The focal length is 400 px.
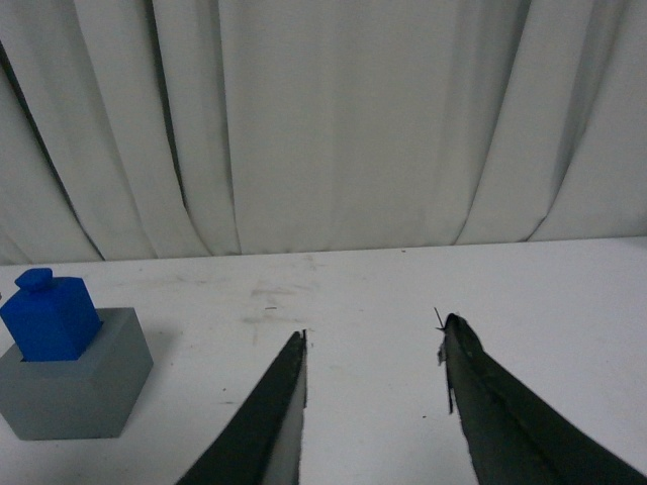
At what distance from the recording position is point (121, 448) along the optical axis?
352 millimetres

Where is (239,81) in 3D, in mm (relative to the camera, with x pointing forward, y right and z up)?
(449, -95, 186)

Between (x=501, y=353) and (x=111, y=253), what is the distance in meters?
0.558

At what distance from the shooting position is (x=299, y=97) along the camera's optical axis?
47.1 centimetres

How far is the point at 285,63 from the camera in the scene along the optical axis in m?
0.448

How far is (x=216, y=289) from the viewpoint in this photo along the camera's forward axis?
0.554 m

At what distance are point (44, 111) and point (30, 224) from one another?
19.8cm

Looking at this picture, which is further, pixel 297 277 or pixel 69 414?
pixel 297 277

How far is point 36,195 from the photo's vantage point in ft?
1.770

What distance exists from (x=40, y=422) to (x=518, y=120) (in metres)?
0.599

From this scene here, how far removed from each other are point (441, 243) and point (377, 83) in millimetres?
273

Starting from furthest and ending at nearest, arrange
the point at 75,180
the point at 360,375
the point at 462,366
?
1. the point at 75,180
2. the point at 360,375
3. the point at 462,366

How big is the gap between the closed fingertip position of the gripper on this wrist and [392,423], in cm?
30.6

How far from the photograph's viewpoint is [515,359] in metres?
0.433

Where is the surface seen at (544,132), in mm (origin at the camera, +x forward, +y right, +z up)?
(510, 282, 147)

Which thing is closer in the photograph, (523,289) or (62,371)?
(62,371)

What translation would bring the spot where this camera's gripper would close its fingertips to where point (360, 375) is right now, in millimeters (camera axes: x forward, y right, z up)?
(319, 30, -111)

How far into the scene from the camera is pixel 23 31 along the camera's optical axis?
413 mm

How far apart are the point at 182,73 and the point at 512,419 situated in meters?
0.473

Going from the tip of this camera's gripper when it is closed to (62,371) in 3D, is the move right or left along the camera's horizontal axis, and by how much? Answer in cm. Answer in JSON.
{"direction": "left", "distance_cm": 22.3}

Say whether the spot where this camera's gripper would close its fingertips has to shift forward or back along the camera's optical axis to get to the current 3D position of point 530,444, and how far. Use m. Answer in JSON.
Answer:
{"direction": "back", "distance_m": 0.037}

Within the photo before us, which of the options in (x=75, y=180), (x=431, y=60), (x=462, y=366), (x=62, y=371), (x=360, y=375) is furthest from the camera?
(x=75, y=180)

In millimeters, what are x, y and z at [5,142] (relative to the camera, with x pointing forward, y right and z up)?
(490, -392, 129)

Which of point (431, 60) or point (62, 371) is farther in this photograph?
point (431, 60)

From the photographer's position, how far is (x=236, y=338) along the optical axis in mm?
471

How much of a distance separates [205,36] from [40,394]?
1.240 feet

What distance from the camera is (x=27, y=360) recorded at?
0.339 meters
